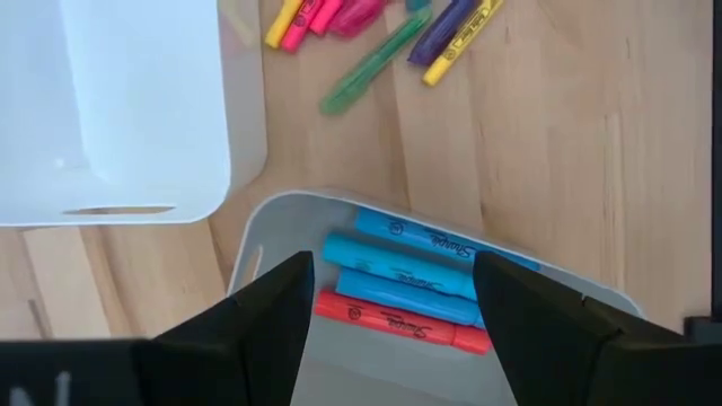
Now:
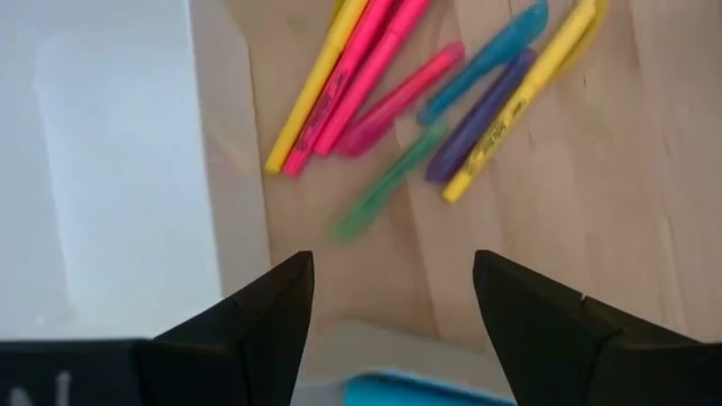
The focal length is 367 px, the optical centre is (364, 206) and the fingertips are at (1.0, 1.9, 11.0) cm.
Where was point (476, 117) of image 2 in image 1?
[458, 6]
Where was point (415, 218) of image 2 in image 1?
[397, 97]
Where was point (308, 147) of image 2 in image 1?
[305, 25]
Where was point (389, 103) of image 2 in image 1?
out of view
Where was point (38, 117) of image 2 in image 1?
out of view
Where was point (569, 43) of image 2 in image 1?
out of view
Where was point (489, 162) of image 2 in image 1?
[466, 48]
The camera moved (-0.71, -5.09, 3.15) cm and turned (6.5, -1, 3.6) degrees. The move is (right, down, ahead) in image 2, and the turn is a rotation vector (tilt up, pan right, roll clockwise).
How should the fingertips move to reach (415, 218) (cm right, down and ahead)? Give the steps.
Match in image 1: (397, 97)
Lens distortion: small
Without the rotation = (397, 97) rotated by (-6.5, 1, -3.6) degrees = (397, 139)
Disparity in y = 139 - 218 = -79 px
Pixels from centre = 139 - 206 = -67 px
Depth = (focal length × move down - pixels from centre × move ahead) / disparity = (367 × (-5.09) - (-67) × 3.15) / (-79) = (-1868.03 - (-211.05)) / (-79) = -1656.98 / (-79) = 21.0 cm
Right of the camera = (x - centre x) × depth / focal length = (415 - 364) × 21.0 / 367 = 2.9 cm
Down from the camera = (y - centre y) × depth / focal length = (218 - 206) × 21.0 / 367 = 0.7 cm
Offset = (right, down, depth) - fingertips = (2.9, 0.7, 21.0) - (1.0, 1.9, 11.0) = (1.9, -1.2, 10.0) cm
Would the fingertips close on that exact spot? no
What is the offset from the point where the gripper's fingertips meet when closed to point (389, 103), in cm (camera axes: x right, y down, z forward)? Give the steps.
Match in image 1: out of view, so can't triangulate
Depth ≈ 19.7 cm
Right of the camera = (x - centre x) × depth / focal length = (389 - 364) × 19.7 / 367 = 1.3 cm
Down from the camera = (y - centre y) × depth / focal length = (103 - 206) × 19.7 / 367 = -5.5 cm
Offset = (right, down, depth) - fingertips = (1.3, -5.5, 19.7) - (1.0, 1.9, 11.0) = (0.3, -7.4, 8.7) cm
Would the fingertips close on that exact spot? no
